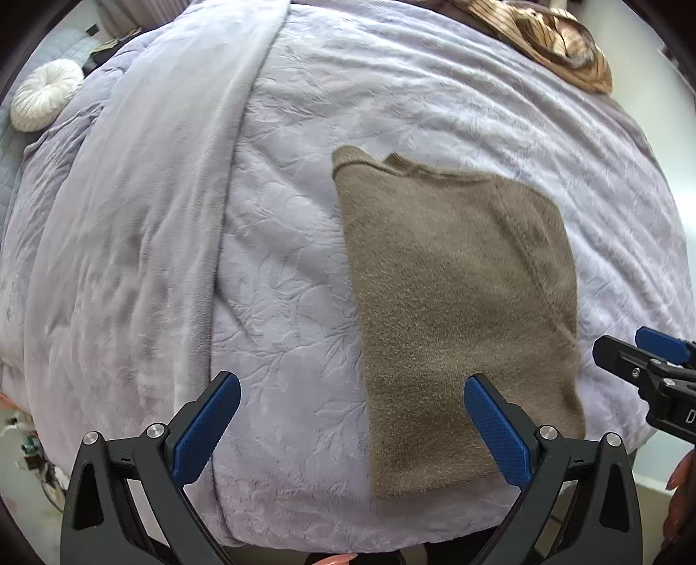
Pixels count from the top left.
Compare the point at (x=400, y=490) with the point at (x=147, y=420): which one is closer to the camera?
the point at (x=400, y=490)
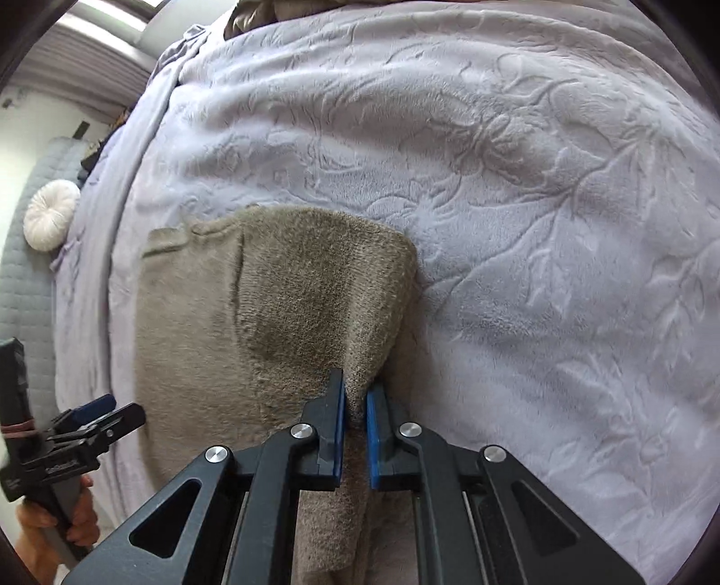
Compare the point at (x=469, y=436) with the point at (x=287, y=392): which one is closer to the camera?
the point at (x=469, y=436)
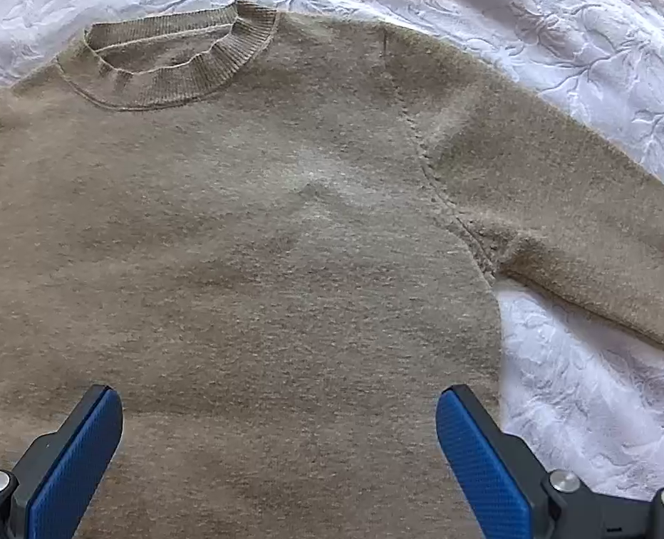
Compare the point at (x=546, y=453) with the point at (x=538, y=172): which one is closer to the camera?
the point at (x=546, y=453)
